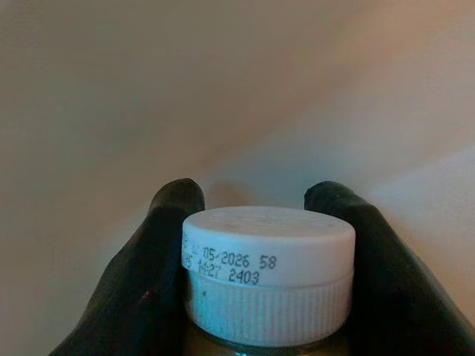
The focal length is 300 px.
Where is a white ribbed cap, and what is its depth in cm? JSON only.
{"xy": [269, 270], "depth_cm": 5.5}
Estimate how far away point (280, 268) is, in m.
0.055
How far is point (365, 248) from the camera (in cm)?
6.4
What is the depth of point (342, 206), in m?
0.076
